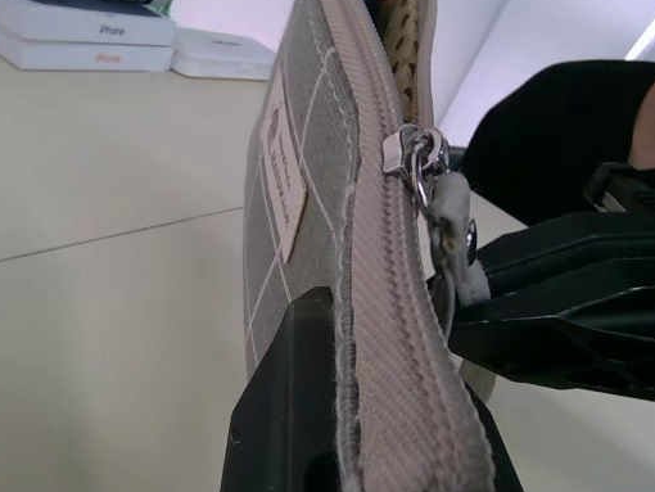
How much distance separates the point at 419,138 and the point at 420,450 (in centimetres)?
4.7

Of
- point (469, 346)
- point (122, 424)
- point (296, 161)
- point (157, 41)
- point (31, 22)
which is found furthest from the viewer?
point (157, 41)

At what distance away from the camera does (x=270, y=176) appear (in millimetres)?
144

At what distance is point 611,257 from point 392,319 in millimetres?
61

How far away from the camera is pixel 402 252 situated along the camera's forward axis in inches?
2.73

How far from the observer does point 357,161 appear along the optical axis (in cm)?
8.5

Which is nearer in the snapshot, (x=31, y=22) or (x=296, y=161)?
(x=296, y=161)

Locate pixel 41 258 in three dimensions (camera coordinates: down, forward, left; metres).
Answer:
(0.006, 0.245, 0.143)

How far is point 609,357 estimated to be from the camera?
91 millimetres

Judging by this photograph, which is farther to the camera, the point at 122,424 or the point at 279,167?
the point at 122,424

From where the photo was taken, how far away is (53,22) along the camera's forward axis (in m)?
0.420

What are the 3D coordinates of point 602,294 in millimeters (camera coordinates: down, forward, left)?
(8, 84, -44)

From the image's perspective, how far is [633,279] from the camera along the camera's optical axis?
85 millimetres

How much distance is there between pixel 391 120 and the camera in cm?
8.7

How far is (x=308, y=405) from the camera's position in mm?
61

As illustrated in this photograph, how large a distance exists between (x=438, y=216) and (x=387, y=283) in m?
0.017

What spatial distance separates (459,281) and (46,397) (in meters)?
0.171

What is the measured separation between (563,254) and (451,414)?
0.058 metres

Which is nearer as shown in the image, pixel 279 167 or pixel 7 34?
pixel 279 167

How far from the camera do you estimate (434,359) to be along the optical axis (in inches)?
2.33

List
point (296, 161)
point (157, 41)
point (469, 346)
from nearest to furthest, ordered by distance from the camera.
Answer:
point (469, 346), point (296, 161), point (157, 41)

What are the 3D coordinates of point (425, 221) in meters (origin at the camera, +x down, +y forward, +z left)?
(-0.004, 0.079, -0.015)
